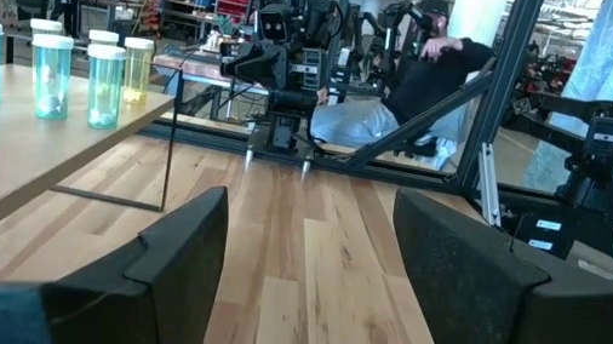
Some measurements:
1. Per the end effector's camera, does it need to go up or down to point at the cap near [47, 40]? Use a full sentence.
To line up on the cap near [47, 40], the camera view shows the gripper should go up.
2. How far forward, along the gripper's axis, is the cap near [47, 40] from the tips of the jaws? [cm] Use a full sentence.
In the gripper's forward direction, the gap from the tips to the cap near [47, 40] measures 20 centimeters.
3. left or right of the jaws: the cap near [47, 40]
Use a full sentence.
To bring the tool in line with the cap near [47, 40], nudge it left.
